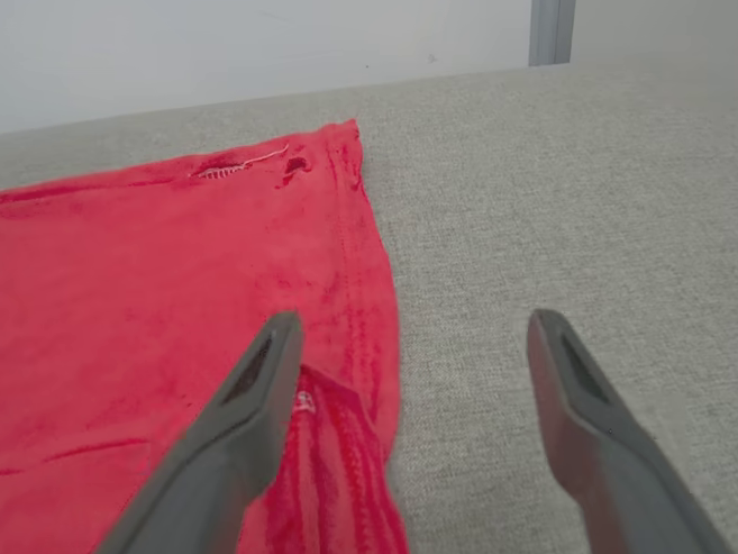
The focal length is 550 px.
estimated depth of pixel 369,419	6.4 inches.
the red hem at 357,278 depth estimate	8.2 inches.
pixel 459,132 distance from lens	11.8 inches.
pixel 537,543 distance from viewpoint	5.7 inches.
distance from camera to pixel 340,475	6.0 inches.
